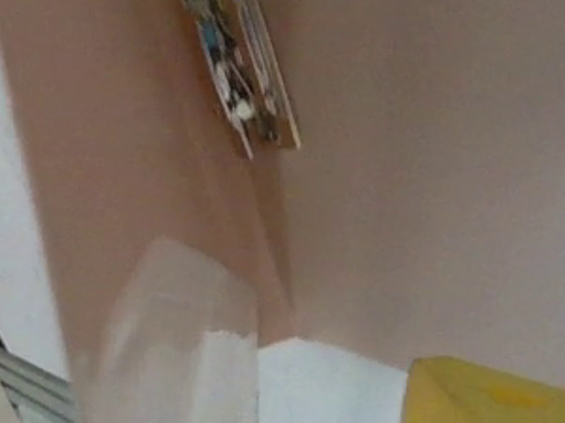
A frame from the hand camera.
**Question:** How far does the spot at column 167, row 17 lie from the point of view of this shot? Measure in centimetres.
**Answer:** 29.9 centimetres

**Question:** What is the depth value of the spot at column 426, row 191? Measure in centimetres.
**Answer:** 28.3 centimetres

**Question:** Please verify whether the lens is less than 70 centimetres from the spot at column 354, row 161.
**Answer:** yes

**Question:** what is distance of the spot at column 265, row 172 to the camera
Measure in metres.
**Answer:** 0.333 metres

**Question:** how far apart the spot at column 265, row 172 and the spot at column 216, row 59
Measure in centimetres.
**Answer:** 5.7 centimetres

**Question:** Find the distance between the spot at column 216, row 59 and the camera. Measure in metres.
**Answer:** 0.307 metres

